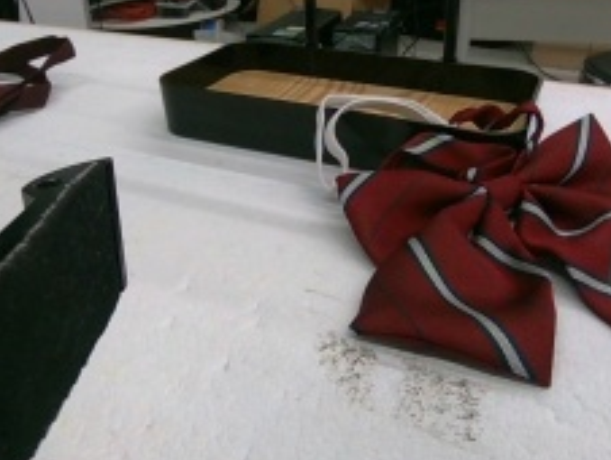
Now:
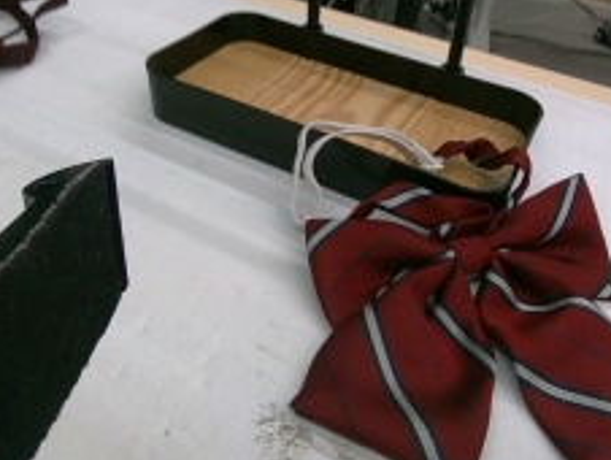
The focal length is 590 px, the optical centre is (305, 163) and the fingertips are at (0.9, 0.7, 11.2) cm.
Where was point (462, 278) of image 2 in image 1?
[498, 209]
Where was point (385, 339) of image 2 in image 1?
[435, 263]
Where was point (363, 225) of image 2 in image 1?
[393, 174]
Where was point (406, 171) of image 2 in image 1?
[427, 128]
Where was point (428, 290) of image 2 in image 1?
[467, 224]
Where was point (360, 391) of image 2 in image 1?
[421, 305]
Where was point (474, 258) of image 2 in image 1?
[506, 192]
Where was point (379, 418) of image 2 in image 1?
[446, 324]
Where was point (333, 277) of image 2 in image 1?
[372, 221]
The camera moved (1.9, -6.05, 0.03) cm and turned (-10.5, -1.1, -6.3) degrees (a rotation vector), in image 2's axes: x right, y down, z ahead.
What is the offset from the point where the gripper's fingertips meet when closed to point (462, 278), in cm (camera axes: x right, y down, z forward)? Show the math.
Match in image 1: (498, 209)
Lens distortion: small
Without the rotation = (498, 209) rotated by (10.5, 1.1, 6.3) degrees = (510, 122)
Disparity in y = 122 - 278 = -156 px
Pixels from centre = 122 - 163 = -41 px
Depth = (focal length × move down - pixels from centre × move ahead) / disparity = (590 × (-6.05) - (-41) × 0.03) / (-156) = (-3569.5 - (-1.23)) / (-156) = -3568.27 / (-156) = 22.9 cm
Right of the camera = (x - centre x) × depth / focal length = (462 - 305) × 22.9 / 590 = 6.1 cm
Down from the camera = (y - centre y) × depth / focal length = (278 - 163) × 22.9 / 590 = 4.5 cm
From the fingertips = (right, down, depth) - fingertips = (6.1, 4.5, 22.9) - (0.9, 0.7, 11.2) = (5.2, 3.8, 11.7) cm
Between the fingers? no
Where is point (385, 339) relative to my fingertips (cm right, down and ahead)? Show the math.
Match in image 1: (435, 263)
Lens distortion: small
Without the rotation = (435, 263) rotated by (10.5, 1.1, 6.3) degrees = (439, 168)
Disparity in y = 168 - 339 = -171 px
Pixels from centre = 168 - 163 = 5 px
Depth = (focal length × move down - pixels from centre × move ahead) / disparity = (590 × (-6.05) - 5 × 0.03) / (-171) = (-3569.5 - 0.15) / (-171) = -3569.65 / (-171) = 20.9 cm
Right of the camera = (x - centre x) × depth / focal length = (385 - 305) × 20.9 / 590 = 2.8 cm
Down from the camera = (y - centre y) × depth / focal length = (339 - 163) × 20.9 / 590 = 6.2 cm
From the fingertips = (right, down, depth) - fingertips = (2.8, 6.2, 20.9) - (0.9, 0.7, 11.2) = (1.9, 5.5, 9.7) cm
Between the fingers? no
